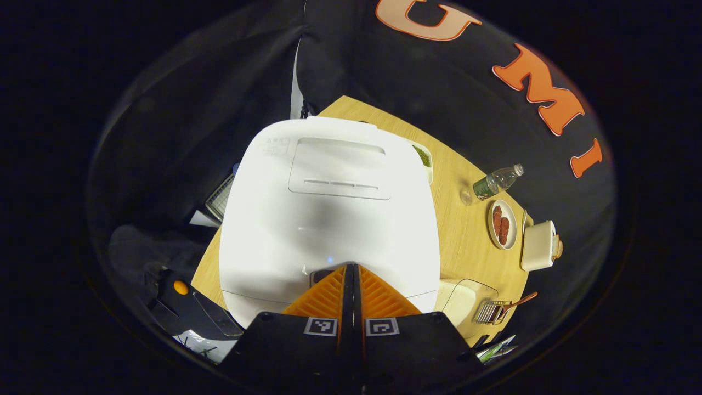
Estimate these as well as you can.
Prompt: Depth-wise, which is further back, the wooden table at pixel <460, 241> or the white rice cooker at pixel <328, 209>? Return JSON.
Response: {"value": "wooden table"}

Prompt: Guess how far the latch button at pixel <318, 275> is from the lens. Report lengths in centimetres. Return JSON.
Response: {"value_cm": 12.8}

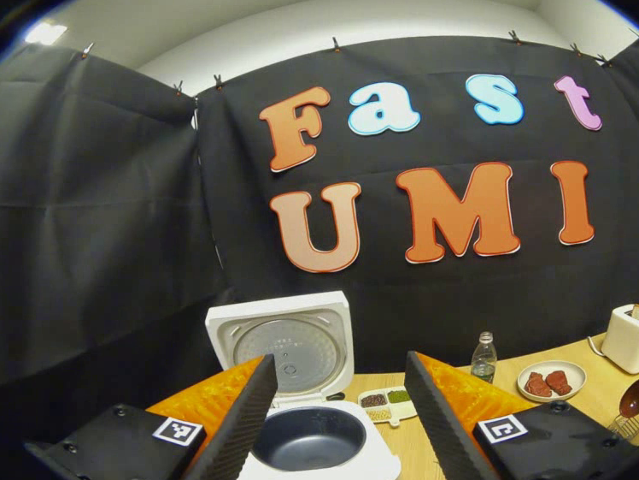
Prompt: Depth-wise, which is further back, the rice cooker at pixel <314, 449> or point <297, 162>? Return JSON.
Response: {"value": "point <297, 162>"}

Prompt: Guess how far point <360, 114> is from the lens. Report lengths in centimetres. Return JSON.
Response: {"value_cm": 82.0}

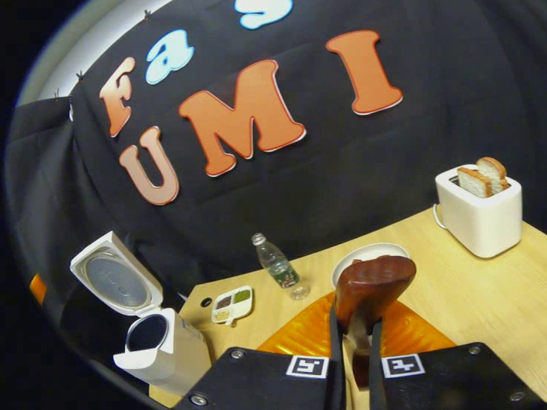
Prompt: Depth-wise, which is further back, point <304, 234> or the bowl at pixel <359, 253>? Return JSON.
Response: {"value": "point <304, 234>"}

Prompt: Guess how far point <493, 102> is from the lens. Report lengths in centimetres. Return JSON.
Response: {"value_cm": 46.0}

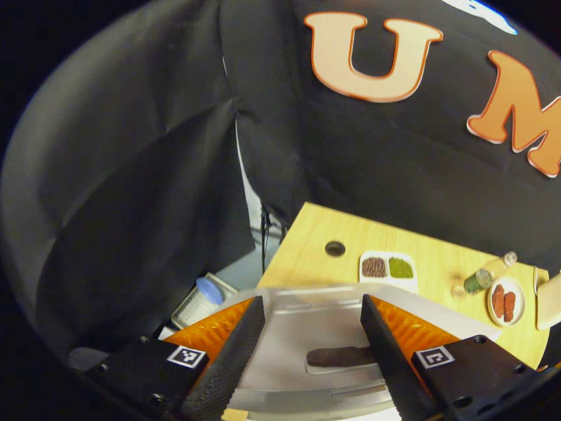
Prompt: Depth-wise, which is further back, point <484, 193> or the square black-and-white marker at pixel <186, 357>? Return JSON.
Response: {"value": "point <484, 193>"}

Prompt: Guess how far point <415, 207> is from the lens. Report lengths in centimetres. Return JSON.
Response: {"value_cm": 47.8}

